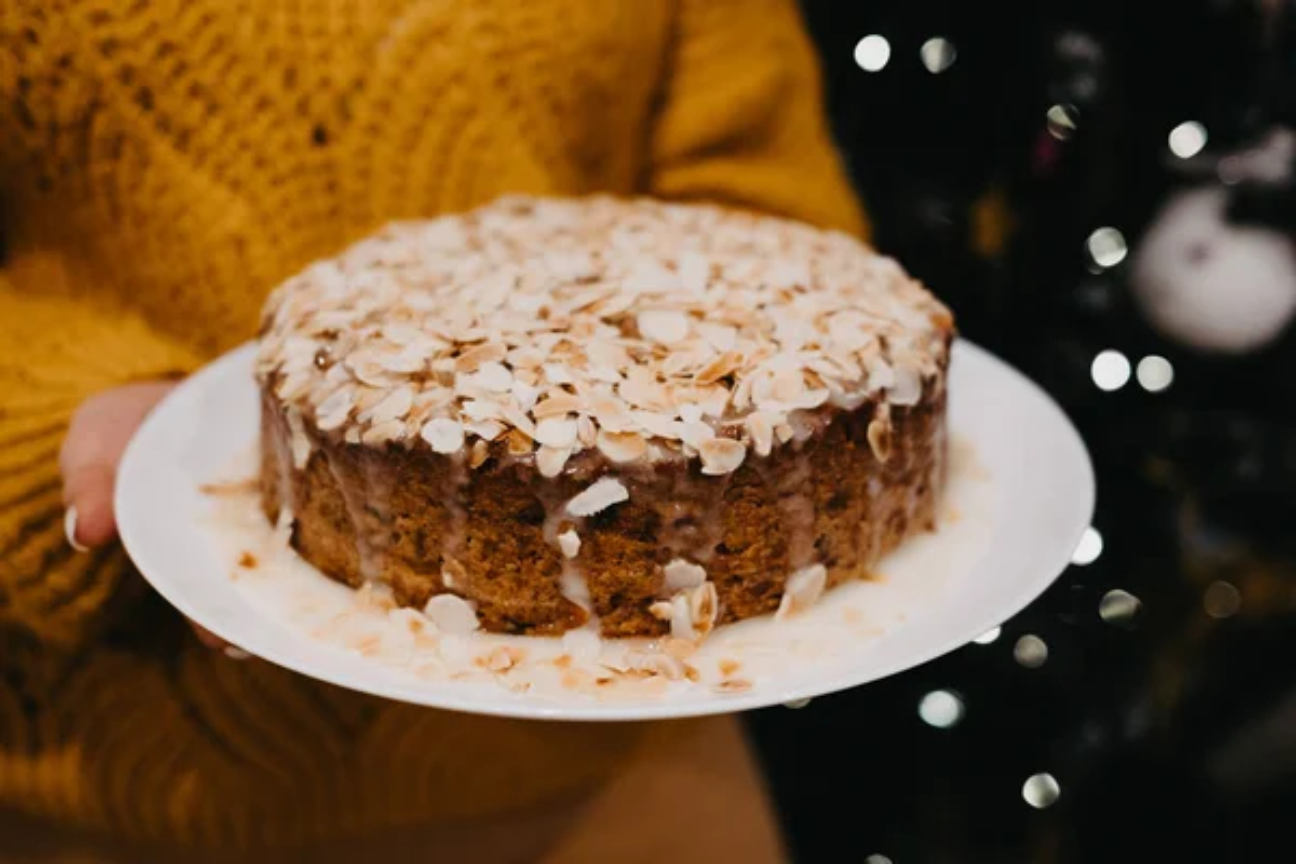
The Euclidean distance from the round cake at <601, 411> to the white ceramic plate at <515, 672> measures 7.7 centimetres.
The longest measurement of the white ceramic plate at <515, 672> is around 27.0 centimetres.
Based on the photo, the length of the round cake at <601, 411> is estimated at 20.2 centimetres.
